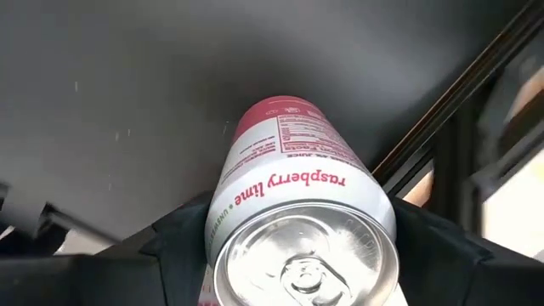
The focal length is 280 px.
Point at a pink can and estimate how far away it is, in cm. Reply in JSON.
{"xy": [292, 203], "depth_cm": 7.7}
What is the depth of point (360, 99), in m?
0.191
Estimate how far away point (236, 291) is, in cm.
8.7
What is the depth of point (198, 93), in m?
0.184
